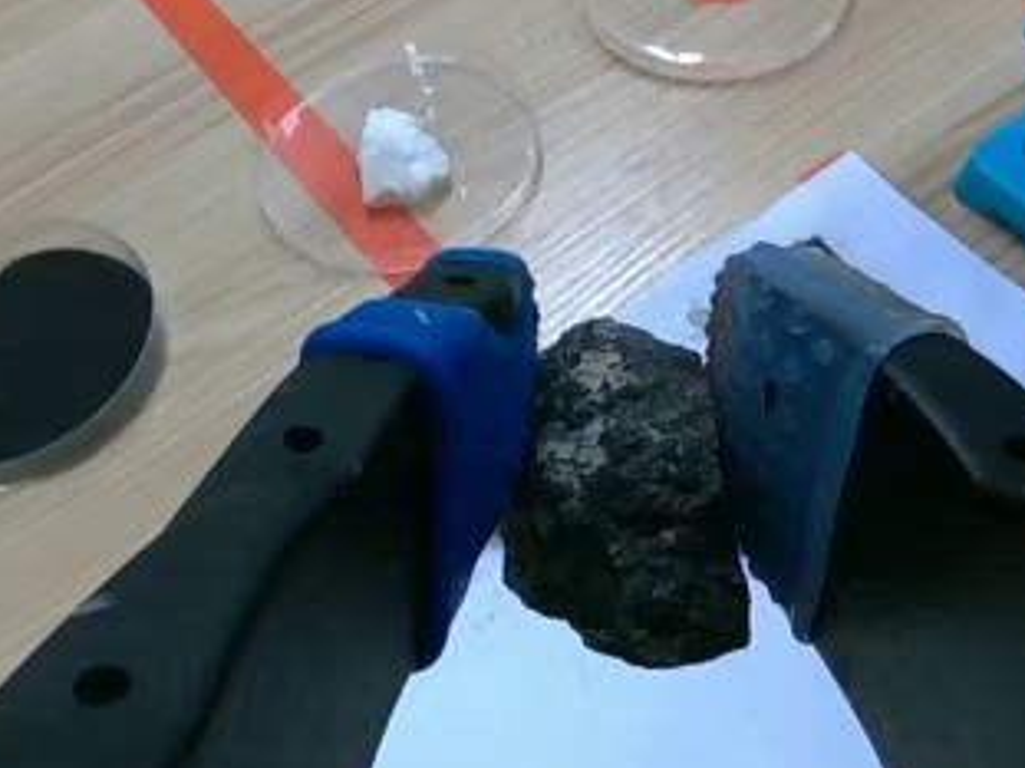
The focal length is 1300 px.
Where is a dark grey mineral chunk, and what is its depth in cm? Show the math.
Position in the image: (621, 525)
Edge pixels: (626, 327), (626, 660)
Size in pixels = 660 - 327 = 333 px
Actual size: about 3.7 cm
Distance = focal length * actual size / size in pixels = 1300 * 3.7 / 333 = 14.4 cm
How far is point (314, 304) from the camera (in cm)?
38.8
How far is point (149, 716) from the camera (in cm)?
7.3
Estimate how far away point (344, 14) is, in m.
0.463
